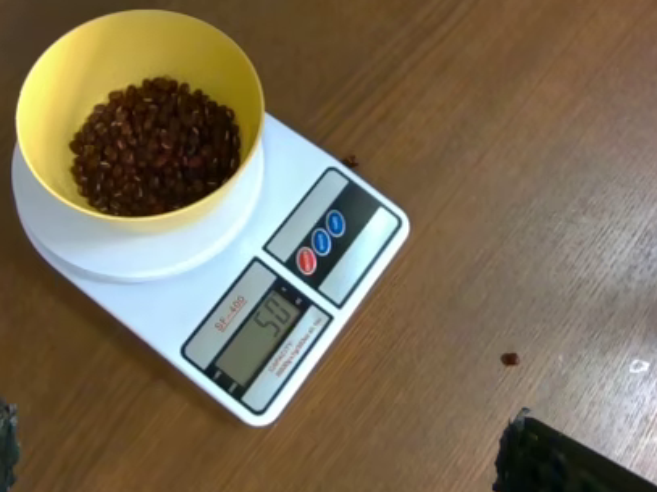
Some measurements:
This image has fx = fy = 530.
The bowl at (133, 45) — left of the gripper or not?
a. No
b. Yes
b.
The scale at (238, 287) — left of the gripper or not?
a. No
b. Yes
b.
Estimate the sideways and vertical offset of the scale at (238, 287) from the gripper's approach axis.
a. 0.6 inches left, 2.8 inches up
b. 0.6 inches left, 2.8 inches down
b.
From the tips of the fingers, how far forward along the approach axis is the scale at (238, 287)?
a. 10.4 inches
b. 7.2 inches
b.
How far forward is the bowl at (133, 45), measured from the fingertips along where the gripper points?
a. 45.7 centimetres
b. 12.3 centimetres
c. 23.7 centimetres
c.
